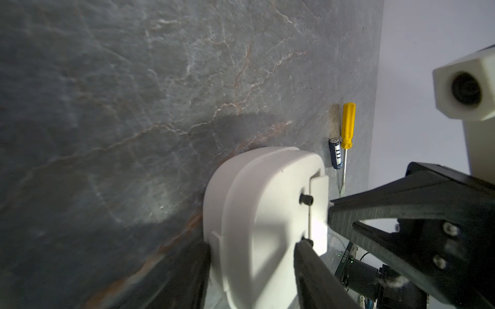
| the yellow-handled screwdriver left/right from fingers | right 149 millimetres |
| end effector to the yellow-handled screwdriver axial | 197 millimetres |
